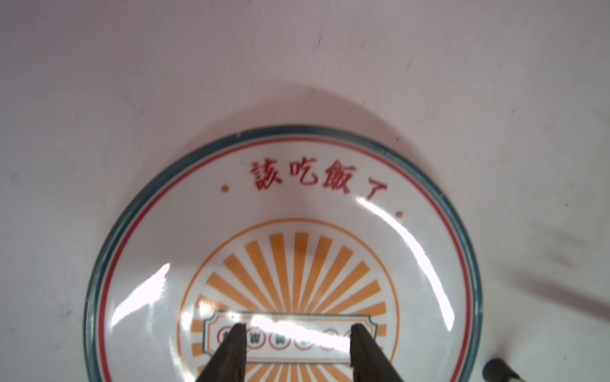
Input: I need to know: is the spot at [525, 374] over 8 centimetres from the camera? Reply YES or NO.
Output: YES
Input: whether the spot at [117, 50] is farther from the viewer than the spot at [209, 378]
Reply YES or NO.
Output: YES
Input: Checking: how far is the spot at [558, 210] from my camera right now in centimeters?
Output: 14.0
